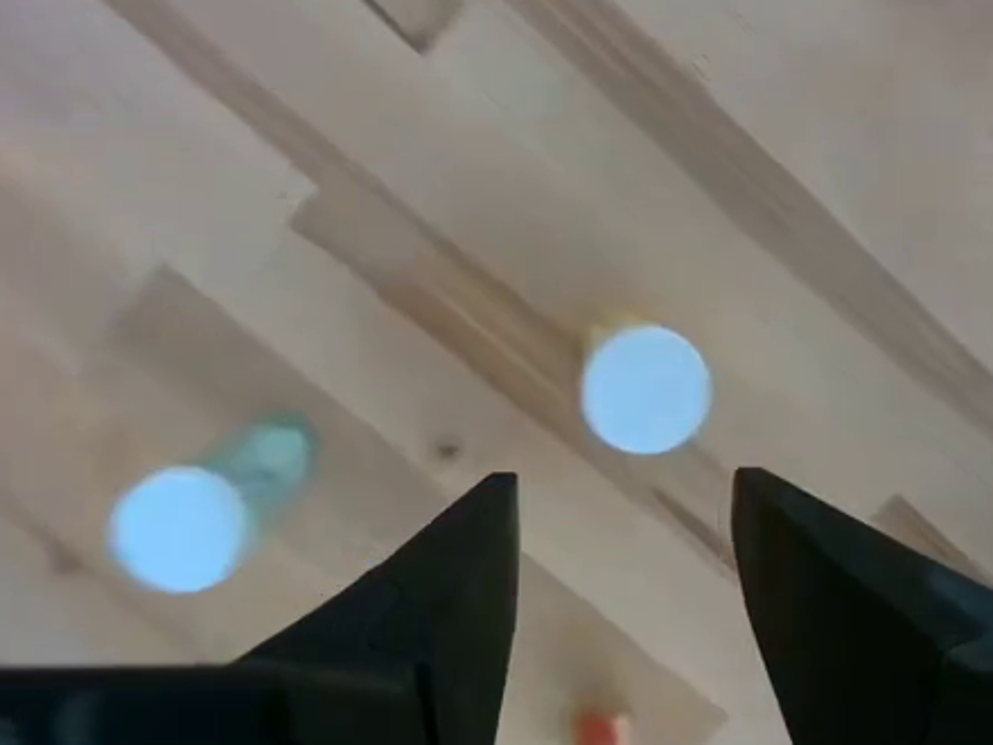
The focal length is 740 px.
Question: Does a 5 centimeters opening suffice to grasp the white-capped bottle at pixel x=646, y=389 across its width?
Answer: yes

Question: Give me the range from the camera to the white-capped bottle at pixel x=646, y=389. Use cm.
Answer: about 15.1 centimeters

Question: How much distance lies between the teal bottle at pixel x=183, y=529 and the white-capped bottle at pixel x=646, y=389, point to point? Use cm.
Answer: about 10.2 centimeters

